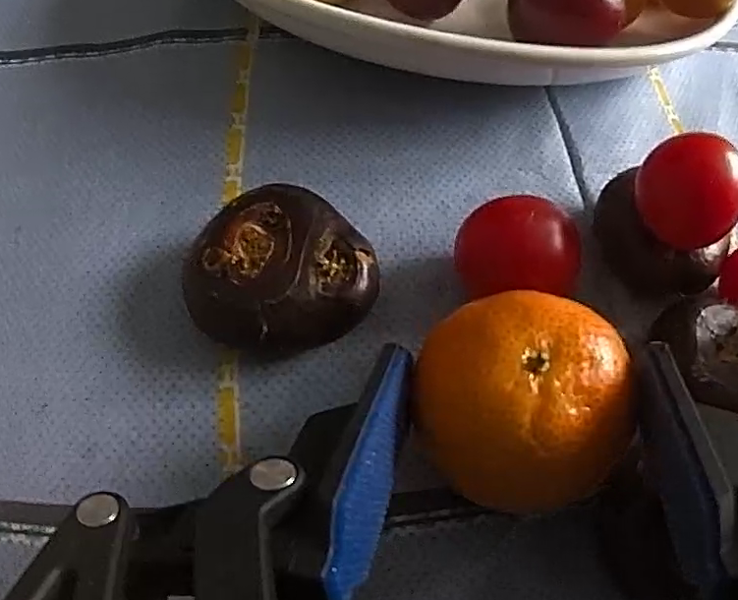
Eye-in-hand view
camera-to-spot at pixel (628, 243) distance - 15.3 cm
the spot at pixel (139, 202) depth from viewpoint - 17.1 cm
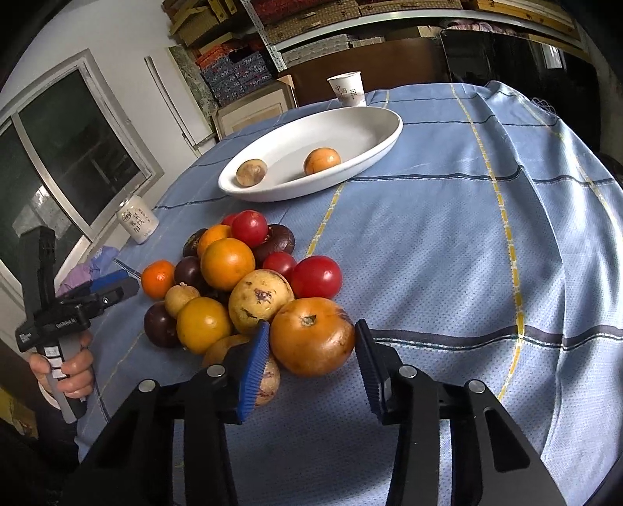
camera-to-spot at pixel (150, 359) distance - 17.9 cm
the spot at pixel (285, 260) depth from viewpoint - 17.1 cm
